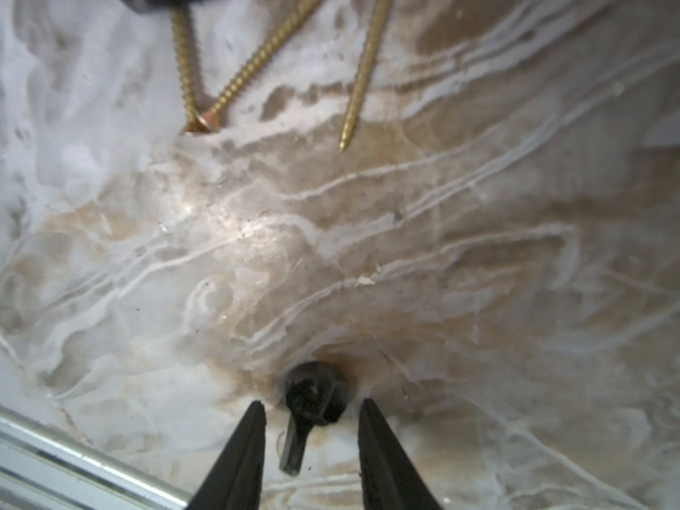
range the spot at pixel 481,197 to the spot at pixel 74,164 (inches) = 4.4
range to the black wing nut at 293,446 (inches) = 3.7
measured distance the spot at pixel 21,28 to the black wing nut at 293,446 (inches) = 5.2
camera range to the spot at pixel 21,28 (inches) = 2.5
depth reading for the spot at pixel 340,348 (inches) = 3.6
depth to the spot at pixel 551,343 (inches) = 3.4
